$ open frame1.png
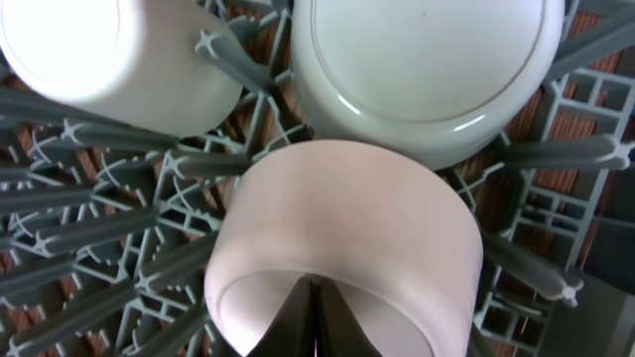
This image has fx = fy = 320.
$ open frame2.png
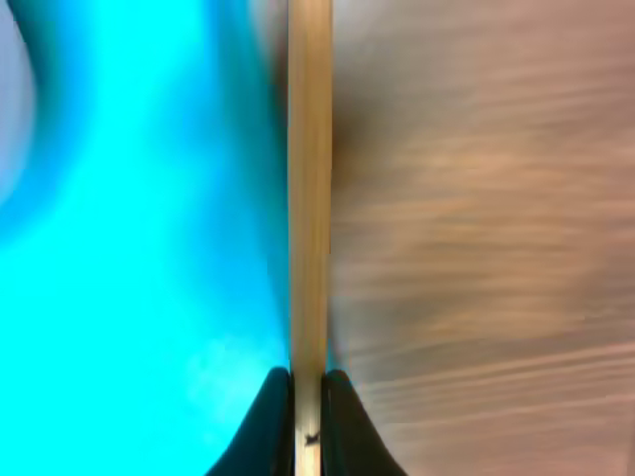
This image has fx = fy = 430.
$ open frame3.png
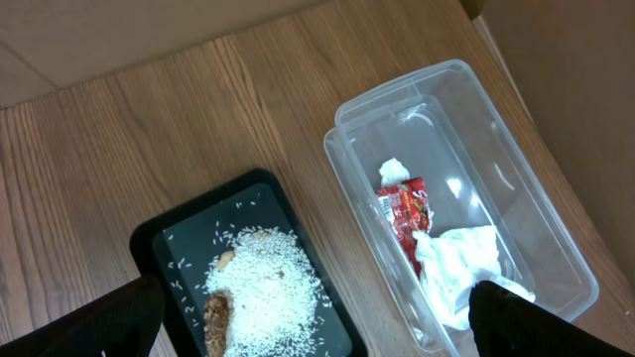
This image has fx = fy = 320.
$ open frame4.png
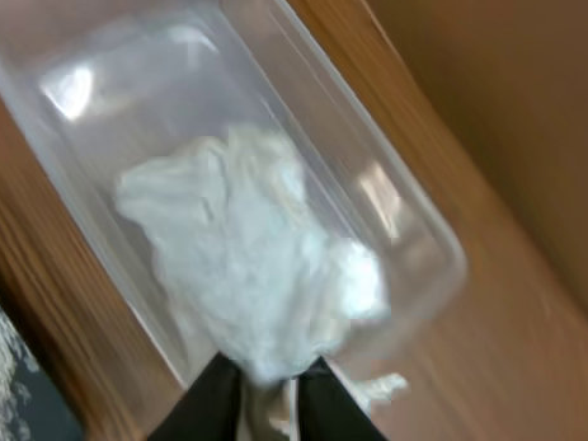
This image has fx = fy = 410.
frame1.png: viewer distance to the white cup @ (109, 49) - 4.4 in
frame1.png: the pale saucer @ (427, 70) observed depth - 4.6 in
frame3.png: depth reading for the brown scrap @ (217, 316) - 14.6 in
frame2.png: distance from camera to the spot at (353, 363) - 6.3 in
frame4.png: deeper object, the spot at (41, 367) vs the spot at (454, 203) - The spot at (454, 203)
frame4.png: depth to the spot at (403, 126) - 16.3 in
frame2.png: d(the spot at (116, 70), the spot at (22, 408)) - 5.1 in
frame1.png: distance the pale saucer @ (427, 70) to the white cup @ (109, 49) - 4.4 in
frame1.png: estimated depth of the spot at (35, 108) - 6.5 in
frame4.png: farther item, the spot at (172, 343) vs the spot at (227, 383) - The spot at (172, 343)
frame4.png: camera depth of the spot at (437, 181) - 16.0 in
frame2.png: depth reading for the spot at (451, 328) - 6.2 in
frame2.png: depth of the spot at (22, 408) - 6.2 in
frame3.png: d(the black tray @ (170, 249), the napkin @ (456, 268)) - 14.2 in
